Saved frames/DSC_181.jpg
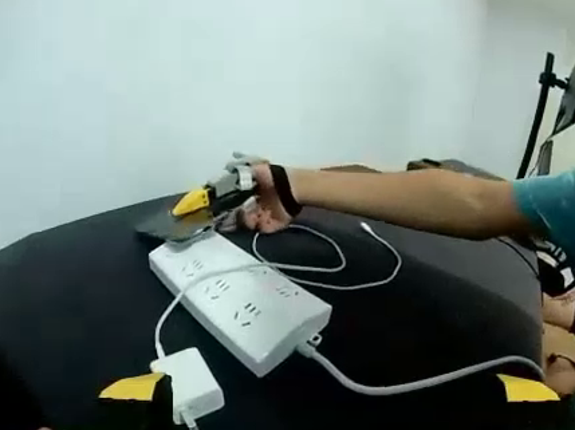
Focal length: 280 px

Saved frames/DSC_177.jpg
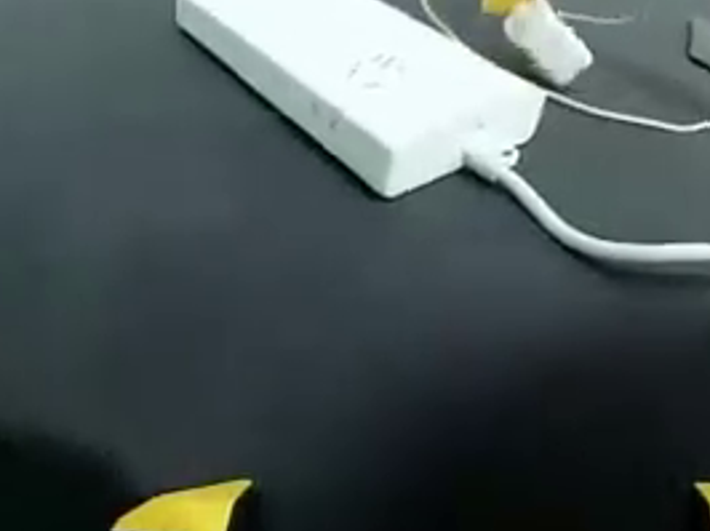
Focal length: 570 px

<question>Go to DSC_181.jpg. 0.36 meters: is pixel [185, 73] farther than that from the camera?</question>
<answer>yes</answer>
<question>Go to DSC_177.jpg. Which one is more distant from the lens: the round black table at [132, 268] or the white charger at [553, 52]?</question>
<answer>the white charger</answer>
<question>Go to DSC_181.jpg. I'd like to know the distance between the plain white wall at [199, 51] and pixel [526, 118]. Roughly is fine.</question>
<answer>2.36 meters</answer>
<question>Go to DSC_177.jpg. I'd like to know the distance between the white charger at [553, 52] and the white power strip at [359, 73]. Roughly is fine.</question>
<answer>0.14 meters</answer>
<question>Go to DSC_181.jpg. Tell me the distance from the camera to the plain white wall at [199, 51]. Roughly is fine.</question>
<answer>0.47 meters</answer>
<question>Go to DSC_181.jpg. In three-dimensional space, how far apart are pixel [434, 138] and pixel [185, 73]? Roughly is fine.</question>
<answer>1.42 meters</answer>
